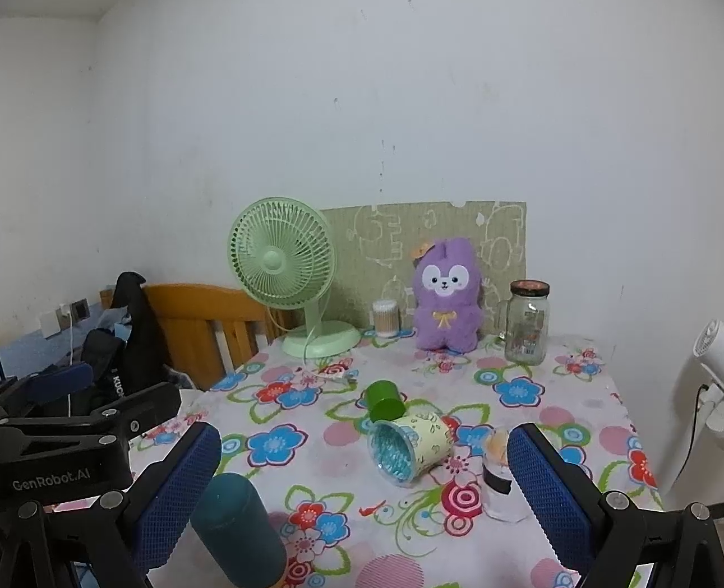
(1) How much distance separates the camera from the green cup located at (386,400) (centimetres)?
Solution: 43 centimetres.
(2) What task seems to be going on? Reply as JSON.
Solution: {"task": "handling or tidying items on a table"}
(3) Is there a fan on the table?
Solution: Yes, there is.
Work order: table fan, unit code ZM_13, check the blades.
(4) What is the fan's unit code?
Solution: The fan's unit code is ZM_13.
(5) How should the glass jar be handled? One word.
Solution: Carefully
